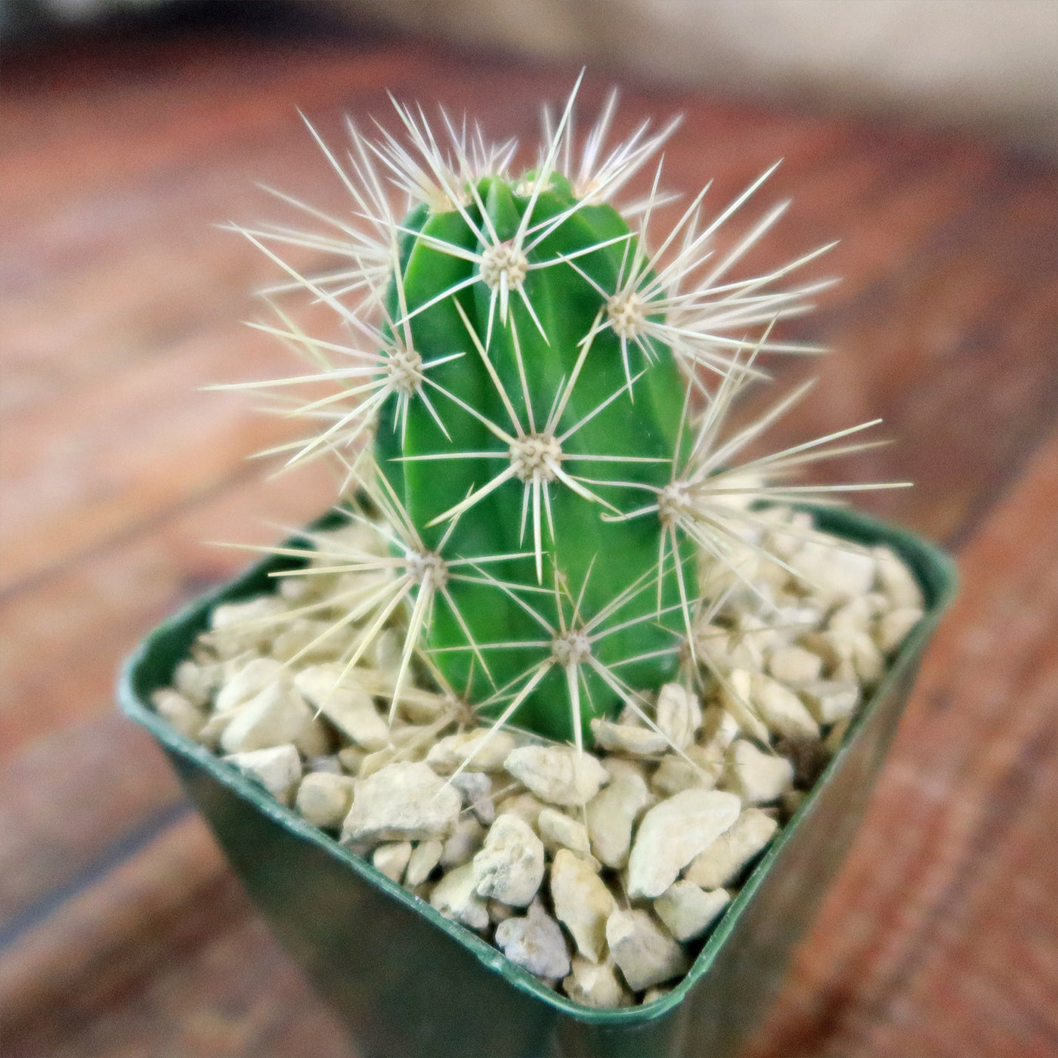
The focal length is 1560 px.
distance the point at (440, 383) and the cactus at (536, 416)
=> 0.9 cm
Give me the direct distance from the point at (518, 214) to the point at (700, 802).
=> 5.4 cm
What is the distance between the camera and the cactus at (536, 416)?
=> 13.5 cm
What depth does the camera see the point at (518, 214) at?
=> 13.5 cm
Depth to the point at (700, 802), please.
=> 13.8 cm
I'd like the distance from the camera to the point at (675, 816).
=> 13.8 cm
